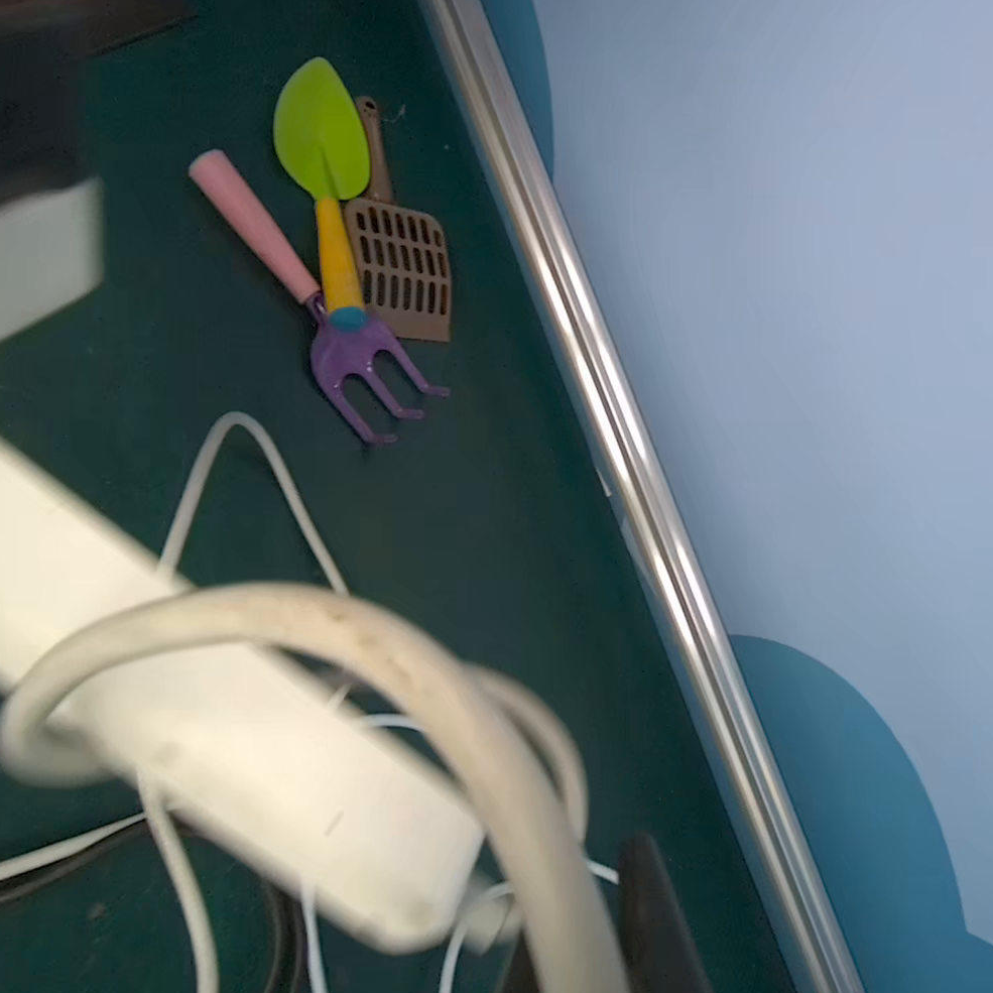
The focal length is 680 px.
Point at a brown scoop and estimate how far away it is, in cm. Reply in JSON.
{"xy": [402, 268], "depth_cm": 52.6}
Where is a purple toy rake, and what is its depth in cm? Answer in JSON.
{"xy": [367, 363], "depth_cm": 49.9}
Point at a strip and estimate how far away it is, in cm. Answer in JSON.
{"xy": [36, 584], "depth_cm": 15.5}
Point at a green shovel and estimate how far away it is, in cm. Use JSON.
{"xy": [322, 142], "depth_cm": 51.8}
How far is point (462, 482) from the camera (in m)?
0.538
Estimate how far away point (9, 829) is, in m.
0.326
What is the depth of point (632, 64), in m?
0.515
